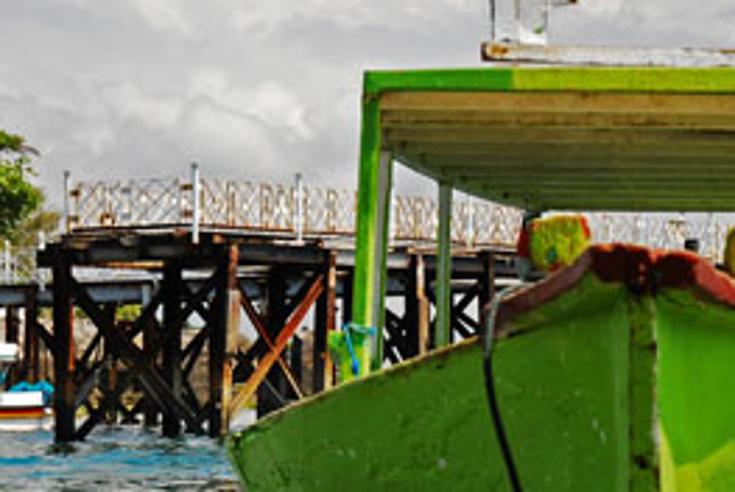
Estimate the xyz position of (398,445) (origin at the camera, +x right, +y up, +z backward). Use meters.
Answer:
(0.11, -0.71, -5.84)

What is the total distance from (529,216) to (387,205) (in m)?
2.19

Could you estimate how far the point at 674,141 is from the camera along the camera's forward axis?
754 centimetres

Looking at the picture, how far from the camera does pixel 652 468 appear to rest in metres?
4.91

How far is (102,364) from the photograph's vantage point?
91.7ft

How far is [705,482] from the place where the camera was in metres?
5.12

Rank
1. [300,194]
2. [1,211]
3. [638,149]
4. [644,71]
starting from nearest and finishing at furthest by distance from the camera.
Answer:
[644,71]
[638,149]
[300,194]
[1,211]

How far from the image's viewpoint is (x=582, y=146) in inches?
304

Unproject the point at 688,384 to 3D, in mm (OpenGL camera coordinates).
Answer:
(958, -414, -4962)

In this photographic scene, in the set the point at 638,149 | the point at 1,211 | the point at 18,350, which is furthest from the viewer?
the point at 1,211

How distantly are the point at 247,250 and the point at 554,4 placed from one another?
18.7 metres

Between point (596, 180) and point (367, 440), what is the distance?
3108 mm

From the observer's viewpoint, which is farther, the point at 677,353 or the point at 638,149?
the point at 638,149

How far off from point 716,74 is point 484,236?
69.9 feet

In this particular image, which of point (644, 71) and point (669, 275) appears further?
point (644, 71)

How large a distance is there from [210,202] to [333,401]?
19.1 metres

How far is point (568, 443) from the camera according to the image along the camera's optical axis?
5.13m

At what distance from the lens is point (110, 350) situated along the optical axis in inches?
1129

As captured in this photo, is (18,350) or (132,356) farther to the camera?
(18,350)

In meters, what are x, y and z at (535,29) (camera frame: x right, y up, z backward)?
(0.69, 0.90, -6.97)

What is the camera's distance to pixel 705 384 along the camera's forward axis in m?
5.02

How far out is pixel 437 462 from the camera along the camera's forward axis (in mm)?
5694

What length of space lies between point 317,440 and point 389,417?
0.62m
